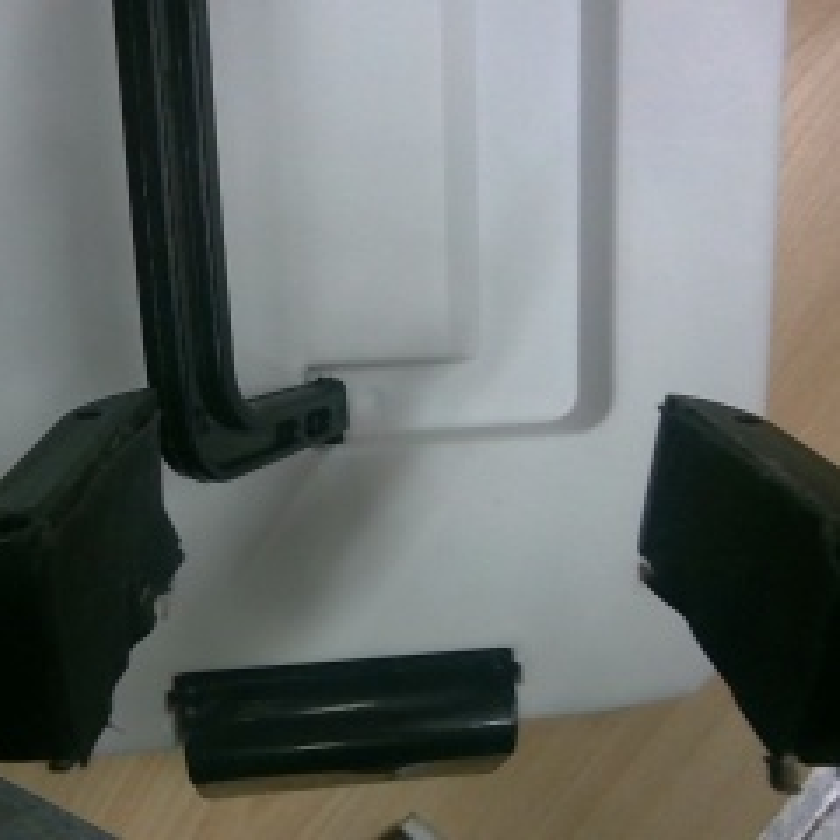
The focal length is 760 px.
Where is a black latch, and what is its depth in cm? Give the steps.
Pixel: (348, 719)
Edge pixels: (176, 736), (517, 709)
Size in pixels = sqrt((517 - 176)**2 + (736 - 709)**2) = 342 px
Physical size ~ 6.8 cm
Depth = focal length * physical size / size in pixels = 760 * 6.8 / 342 = 15.1 cm
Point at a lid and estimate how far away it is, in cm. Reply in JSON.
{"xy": [383, 211], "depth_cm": 14.3}
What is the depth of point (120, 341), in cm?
14.4
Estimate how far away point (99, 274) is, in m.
0.14
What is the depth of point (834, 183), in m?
0.17
